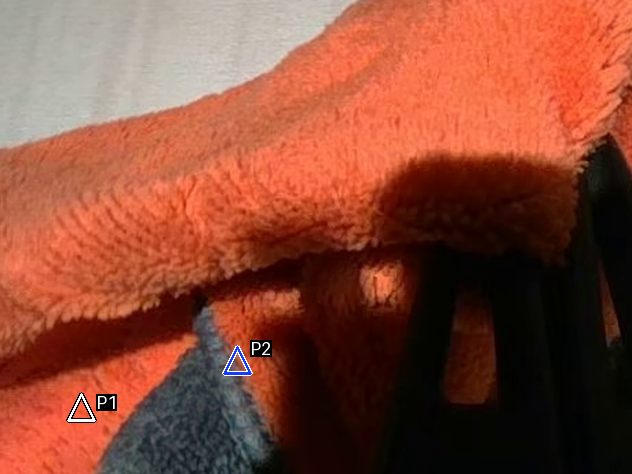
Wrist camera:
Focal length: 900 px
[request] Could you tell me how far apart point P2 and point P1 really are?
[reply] ~0.034 meters
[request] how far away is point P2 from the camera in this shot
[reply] ~0.124 meters
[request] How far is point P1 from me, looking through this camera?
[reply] ~0.146 meters
